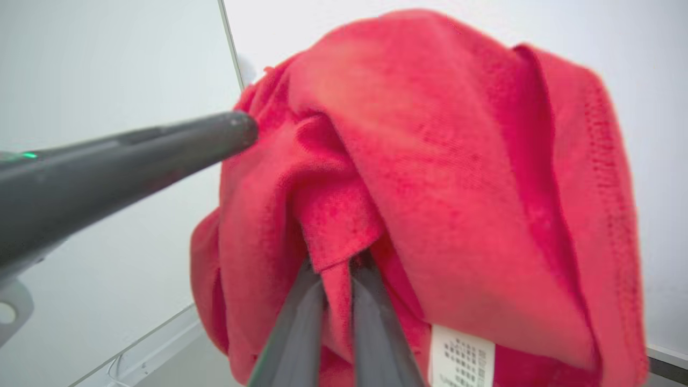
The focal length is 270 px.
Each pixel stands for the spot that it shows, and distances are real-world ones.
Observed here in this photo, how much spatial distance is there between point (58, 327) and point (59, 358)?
64 millimetres

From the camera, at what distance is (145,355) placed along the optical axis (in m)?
0.59

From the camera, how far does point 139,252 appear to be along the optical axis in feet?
1.80

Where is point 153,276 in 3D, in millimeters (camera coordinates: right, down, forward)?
(-426, 139, 573)

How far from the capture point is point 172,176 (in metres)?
0.06

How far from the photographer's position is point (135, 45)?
0.51 metres

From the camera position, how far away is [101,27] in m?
0.47

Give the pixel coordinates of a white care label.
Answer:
[459,360]

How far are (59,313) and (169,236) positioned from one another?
0.767 feet

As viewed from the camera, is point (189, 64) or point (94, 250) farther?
point (189, 64)

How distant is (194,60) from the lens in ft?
1.98

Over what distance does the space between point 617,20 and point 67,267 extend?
1.00 metres

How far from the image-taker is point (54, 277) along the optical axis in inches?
17.73

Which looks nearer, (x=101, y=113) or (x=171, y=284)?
(x=101, y=113)

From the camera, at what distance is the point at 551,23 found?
390mm

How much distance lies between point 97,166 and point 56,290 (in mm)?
652

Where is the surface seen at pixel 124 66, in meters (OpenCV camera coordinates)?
(-0.443, -0.303, 0.504)

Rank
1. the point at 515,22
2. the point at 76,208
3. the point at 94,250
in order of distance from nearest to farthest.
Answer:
the point at 76,208 < the point at 515,22 < the point at 94,250
